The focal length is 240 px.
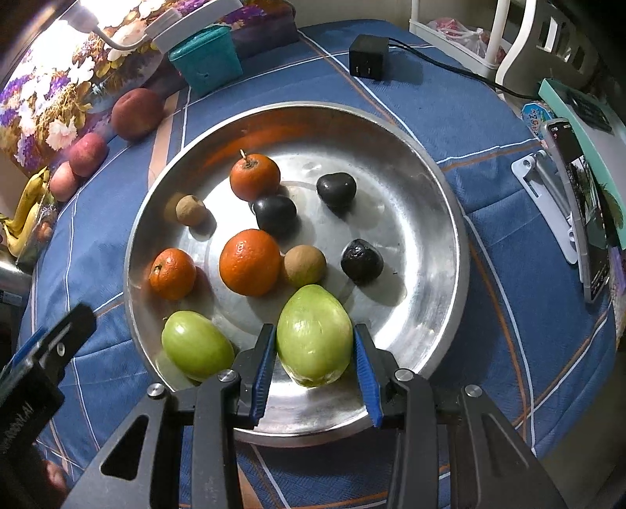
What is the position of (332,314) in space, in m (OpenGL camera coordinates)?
(0.009, -0.020, -0.105)

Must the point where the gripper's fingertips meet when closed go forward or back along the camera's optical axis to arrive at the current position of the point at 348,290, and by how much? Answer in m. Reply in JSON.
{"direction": "forward", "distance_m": 0.019}

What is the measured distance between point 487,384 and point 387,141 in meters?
0.180

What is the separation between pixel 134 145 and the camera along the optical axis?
22.9 cm

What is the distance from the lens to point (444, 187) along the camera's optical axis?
121 millimetres

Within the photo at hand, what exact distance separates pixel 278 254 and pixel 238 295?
4.7 centimetres

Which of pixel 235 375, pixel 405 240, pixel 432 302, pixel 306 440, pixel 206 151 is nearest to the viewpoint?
pixel 235 375

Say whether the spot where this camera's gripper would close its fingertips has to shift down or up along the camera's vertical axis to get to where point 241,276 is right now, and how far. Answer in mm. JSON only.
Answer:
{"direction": "up", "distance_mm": 33}

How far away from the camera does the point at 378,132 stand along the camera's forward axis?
0.143 metres

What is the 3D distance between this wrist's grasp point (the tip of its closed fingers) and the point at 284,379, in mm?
39

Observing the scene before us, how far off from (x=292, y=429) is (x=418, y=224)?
0.466 feet

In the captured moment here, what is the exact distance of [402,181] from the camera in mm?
146

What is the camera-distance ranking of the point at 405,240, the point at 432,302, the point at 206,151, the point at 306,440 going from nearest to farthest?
1. the point at 306,440
2. the point at 432,302
3. the point at 405,240
4. the point at 206,151

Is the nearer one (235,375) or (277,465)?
(235,375)

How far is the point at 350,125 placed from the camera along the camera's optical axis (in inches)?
5.95

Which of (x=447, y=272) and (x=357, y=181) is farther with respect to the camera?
(x=357, y=181)

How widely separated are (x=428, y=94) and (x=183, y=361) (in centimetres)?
31.9

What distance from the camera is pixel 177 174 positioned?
6.46 inches

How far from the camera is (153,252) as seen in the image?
0.528 feet

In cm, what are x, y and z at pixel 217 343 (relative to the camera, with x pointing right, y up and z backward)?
(-5.4, -4.2, -12.5)

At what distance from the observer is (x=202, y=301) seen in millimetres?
161

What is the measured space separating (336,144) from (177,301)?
6.69 inches

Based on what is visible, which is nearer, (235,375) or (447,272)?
(235,375)

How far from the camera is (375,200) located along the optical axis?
0.522ft

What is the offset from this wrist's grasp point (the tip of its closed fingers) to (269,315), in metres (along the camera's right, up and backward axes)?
(-0.028, 0.006, -0.023)

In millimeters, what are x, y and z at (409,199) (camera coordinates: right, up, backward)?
(65, 46, -145)

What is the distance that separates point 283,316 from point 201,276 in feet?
0.293
